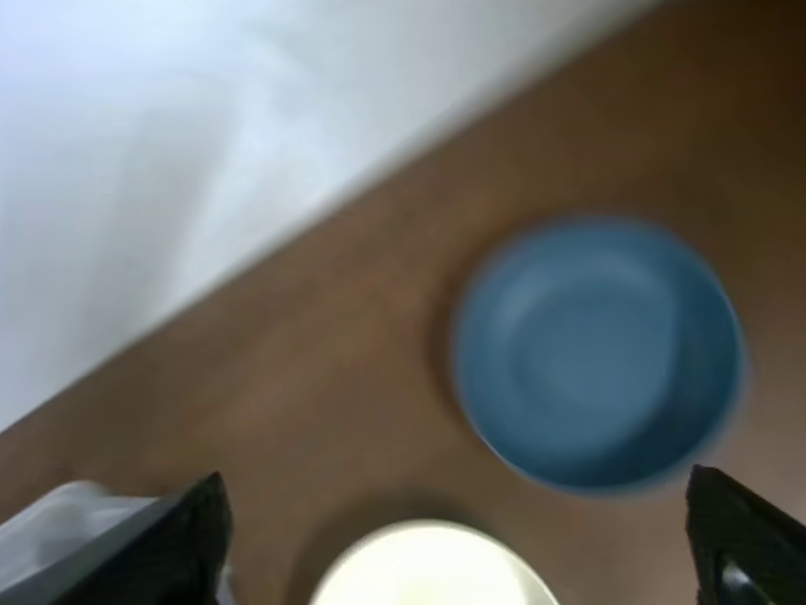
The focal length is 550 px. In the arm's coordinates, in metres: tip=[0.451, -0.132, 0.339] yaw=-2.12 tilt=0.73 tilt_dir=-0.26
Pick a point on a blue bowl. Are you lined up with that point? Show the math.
Blue bowl: pixel (600, 355)
Where the gripper would land if lowered straight down: (557, 462)
Offset right in the picture: about 0.036 m
Offset up in the picture: about 0.081 m
Picture right, in the arm's axes = (cos(yaw), sin(yaw)) = (cos(-2.12), sin(-2.12)) = (-0.522, -0.853)
Picture up, in the arm's axes = (-sin(yaw), cos(yaw)) = (0.853, -0.522)
Move = offset right * picture right + offset up * picture up = 0.036 * (-0.522, -0.853) + 0.081 * (0.853, -0.522) = (0.050, -0.073) m
Target = tip + move = (0.451, -0.132) + (0.050, -0.073) = (0.501, -0.205) m
Length of the move = sqrt(0.050^2 + (-0.073)^2) = 0.088 m
Lined up (within 0.02 m)? 0.088 >= 0.02, so no
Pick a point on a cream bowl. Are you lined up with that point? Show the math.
Cream bowl: pixel (435, 568)
Where the gripper would land if lowered straight down: (557, 462)
Offset right in the picture: about -0.096 m
Offset up in the picture: about -0.081 m
Picture right, in the arm's axes = (cos(yaw), sin(yaw)) = (cos(-2.12), sin(-2.12)) = (-0.522, -0.853)
Picture up, in the arm's axes = (-sin(yaw), cos(yaw)) = (0.853, -0.522)
Move = offset right * picture right + offset up * picture up = -0.096 * (-0.522, -0.853) + (-0.081) * (0.853, -0.522) = (-0.019, 0.124) m
Target = tip + move = (0.451, -0.132) + (-0.019, 0.124) = (0.432, -0.008) m
Length of the move = sqrt((-0.019)^2 + 0.124^2) = 0.125 m
Lined up (within 0.02 m)? 0.125 >= 0.02, so no
